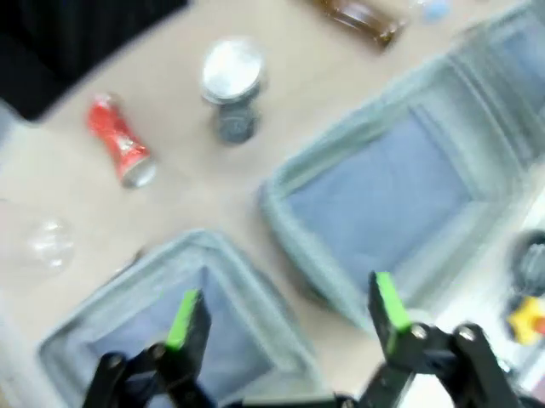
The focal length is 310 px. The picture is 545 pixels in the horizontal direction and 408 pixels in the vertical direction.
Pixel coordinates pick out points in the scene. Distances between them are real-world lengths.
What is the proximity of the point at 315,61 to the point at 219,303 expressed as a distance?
1.128ft

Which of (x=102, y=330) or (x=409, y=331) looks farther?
(x=102, y=330)

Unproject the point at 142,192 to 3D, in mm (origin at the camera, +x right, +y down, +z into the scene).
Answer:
(-165, -21, 369)

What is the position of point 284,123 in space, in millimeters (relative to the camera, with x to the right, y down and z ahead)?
(15, -109, 383)

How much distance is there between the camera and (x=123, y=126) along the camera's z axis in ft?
1.115

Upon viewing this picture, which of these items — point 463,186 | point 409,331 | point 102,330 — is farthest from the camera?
point 463,186

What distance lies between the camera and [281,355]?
339mm

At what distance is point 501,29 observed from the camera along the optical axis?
408mm

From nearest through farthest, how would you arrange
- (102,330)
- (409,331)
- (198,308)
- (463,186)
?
(409,331) < (198,308) < (102,330) < (463,186)

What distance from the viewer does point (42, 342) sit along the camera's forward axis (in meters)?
0.258

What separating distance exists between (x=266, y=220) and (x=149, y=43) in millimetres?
323

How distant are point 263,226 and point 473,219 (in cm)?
28.6

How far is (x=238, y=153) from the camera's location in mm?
377

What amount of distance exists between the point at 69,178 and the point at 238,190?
0.246 m

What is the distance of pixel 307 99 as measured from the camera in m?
0.388

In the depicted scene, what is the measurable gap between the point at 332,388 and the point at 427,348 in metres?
0.318

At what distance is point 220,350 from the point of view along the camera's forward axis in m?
0.342

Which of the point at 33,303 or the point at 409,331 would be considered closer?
the point at 409,331

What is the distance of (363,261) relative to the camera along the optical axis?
1.184 ft

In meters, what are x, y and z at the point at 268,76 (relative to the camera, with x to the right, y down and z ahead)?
(-0.006, -0.179, 0.391)

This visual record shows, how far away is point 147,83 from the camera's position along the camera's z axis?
0.389 meters

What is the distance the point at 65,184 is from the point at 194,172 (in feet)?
0.641

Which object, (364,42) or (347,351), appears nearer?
(347,351)
